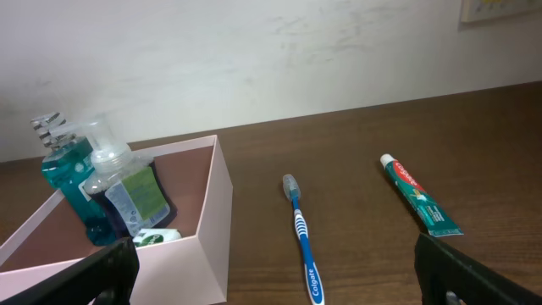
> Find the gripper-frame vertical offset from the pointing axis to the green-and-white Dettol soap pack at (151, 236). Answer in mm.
Down: 152 mm.
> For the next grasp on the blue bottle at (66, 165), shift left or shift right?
Left.
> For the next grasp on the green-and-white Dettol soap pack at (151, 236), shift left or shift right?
Left.
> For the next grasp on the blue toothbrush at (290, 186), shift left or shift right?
Right.
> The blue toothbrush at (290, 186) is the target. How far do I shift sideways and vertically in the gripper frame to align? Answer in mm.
Right: 28 mm, down: 127 mm.
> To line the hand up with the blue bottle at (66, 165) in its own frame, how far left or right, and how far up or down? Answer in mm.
Left: 232 mm, down: 72 mm.
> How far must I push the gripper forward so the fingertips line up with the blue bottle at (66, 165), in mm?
202 mm.
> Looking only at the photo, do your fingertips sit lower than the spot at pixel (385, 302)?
No.
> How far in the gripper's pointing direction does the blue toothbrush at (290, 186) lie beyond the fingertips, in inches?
9.8 in.
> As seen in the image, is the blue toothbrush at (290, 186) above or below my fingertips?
Above.
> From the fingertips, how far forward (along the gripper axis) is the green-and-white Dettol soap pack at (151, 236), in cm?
17.6 cm.
